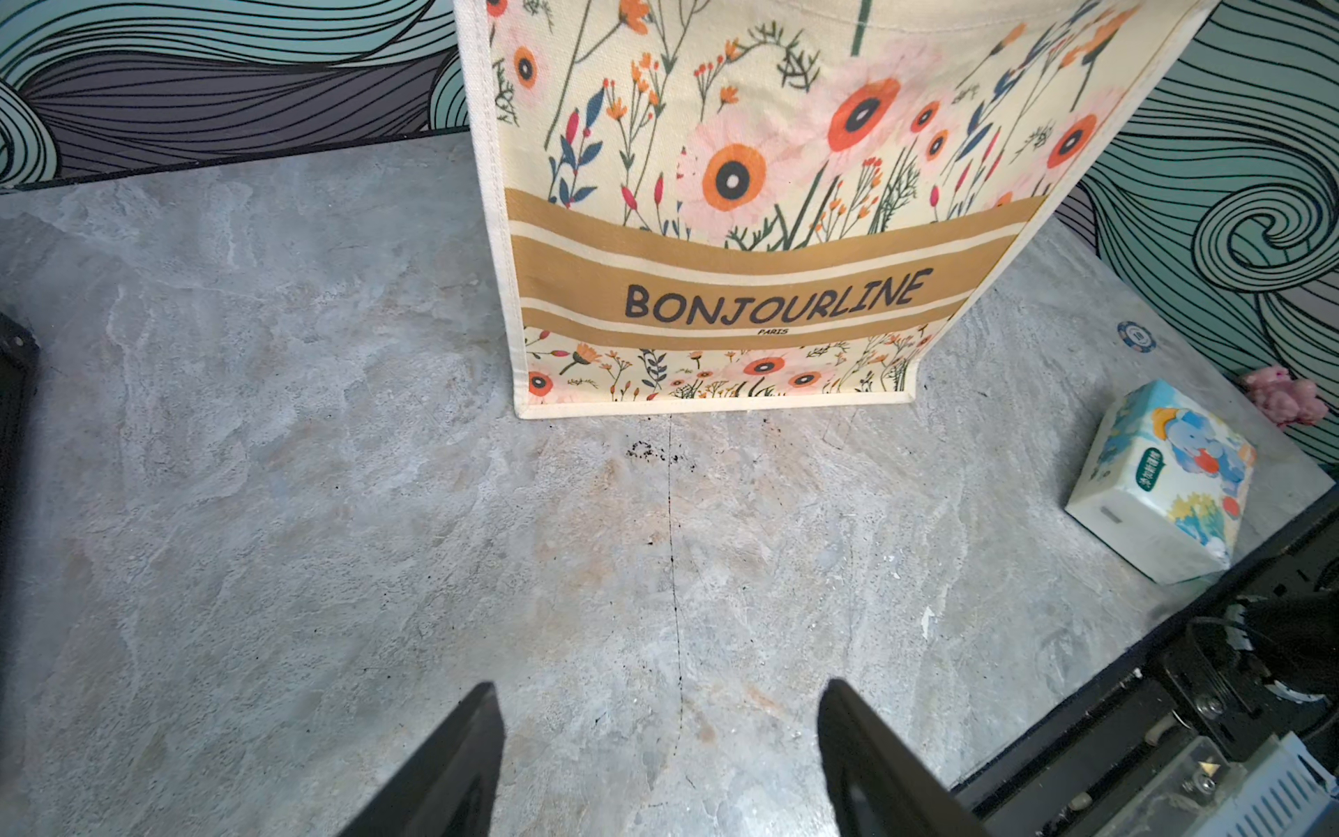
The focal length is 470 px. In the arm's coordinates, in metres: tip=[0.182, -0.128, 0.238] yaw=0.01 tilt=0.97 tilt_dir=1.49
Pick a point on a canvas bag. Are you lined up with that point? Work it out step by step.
Canvas bag: pixel (769, 181)
Going straight down, the gripper lands at: (613, 698)
Offset right in the image: about 0.060 m
Offset up in the image: about 0.215 m
Image right, in the arm's axes = (cos(yaw), sin(yaw)) = (cos(0.01), sin(0.01)) = (1.000, 0.010)
Image up, in the arm's axes = (-sin(yaw), cos(yaw)) = (-0.010, 1.000)
Move = offset right * image right + offset up * image up = 0.060 * (1.000, 0.010) + 0.215 * (-0.010, 1.000) = (0.058, 0.216) m
Goal = tip + move = (0.182, -0.128) + (0.058, 0.216) = (0.240, 0.088) m
Length of the move = sqrt(0.058^2 + 0.216^2) = 0.224 m
Lined up (within 0.02 m)? 0.224 >= 0.02, so no
